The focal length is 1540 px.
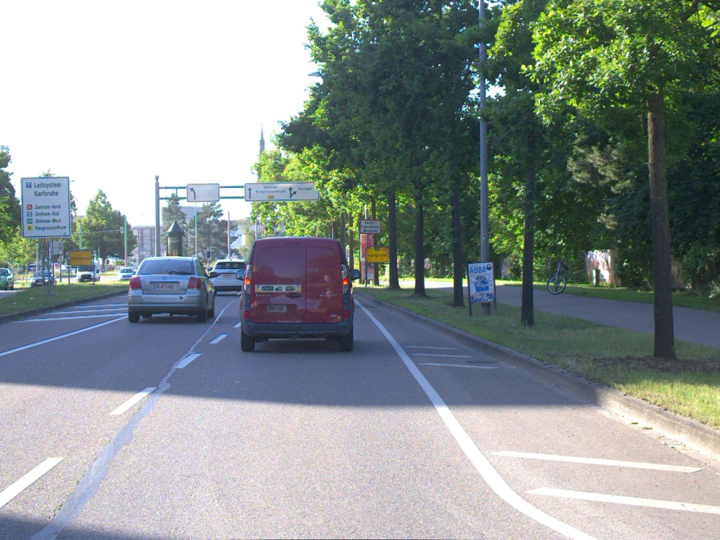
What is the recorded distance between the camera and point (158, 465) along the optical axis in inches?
439

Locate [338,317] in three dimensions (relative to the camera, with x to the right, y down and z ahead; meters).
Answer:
(-0.32, 0.71, 22.87)

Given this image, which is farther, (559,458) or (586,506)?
(559,458)

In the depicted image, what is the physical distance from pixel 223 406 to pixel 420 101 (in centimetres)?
2393

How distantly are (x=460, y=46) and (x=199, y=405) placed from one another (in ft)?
67.7

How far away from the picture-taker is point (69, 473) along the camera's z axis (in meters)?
10.7

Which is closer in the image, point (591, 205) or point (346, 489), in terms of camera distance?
point (346, 489)

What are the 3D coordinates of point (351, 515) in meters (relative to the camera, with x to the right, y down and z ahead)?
(-0.05, 1.43, 9.08)

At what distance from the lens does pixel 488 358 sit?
892 inches

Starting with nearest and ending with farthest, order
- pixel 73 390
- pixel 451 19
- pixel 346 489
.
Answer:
pixel 346 489 < pixel 73 390 < pixel 451 19

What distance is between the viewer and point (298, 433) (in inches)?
519

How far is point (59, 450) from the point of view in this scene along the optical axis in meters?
11.9

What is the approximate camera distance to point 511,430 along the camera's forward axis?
1342 cm

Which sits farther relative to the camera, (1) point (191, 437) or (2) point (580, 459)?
(1) point (191, 437)

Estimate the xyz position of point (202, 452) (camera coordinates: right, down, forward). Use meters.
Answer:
(-1.20, 1.39, 11.78)

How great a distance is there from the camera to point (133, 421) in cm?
1394

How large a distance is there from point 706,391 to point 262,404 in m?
4.42

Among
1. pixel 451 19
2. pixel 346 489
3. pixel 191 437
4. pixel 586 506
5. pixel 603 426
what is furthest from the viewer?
pixel 451 19

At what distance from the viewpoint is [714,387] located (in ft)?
52.0

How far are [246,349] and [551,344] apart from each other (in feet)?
16.2

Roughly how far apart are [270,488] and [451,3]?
96.3 feet

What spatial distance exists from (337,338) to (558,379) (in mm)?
5442

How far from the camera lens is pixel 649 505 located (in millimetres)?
9540
